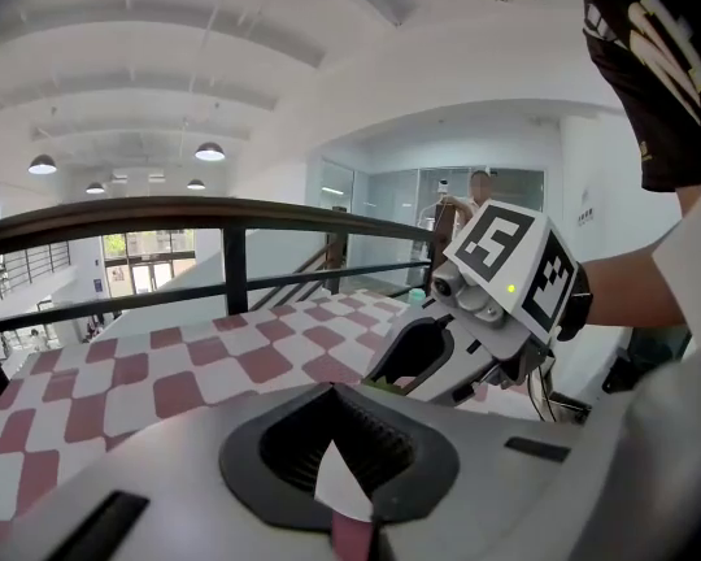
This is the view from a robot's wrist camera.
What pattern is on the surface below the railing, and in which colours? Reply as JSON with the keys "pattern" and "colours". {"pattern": "checkered", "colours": ["red", "white"]}
what depth is the spot at pixel 286,246 at
Round it. That's 230 centimetres.
Along the viewing direction, how far away is the spot at pixel 477,200? Round it. It's roughly 156 centimetres from the lens.
How much farther from the camera is the spot at pixel 393,212 than the dark railing at 177,218? Round it. It's 396 centimetres deeper.
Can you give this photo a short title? Grippers by an indoor railing
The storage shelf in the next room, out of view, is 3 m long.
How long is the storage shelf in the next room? The storage shelf in the next room is 3 m long.
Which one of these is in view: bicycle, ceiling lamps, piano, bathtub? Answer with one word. Lamps
